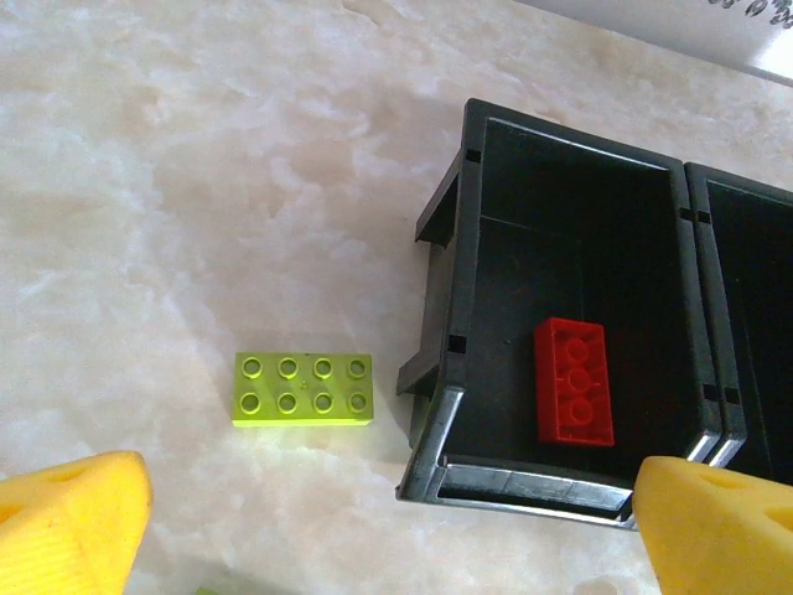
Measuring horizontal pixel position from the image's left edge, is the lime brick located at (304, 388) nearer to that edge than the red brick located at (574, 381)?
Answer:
yes
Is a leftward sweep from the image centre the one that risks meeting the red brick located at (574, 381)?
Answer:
no
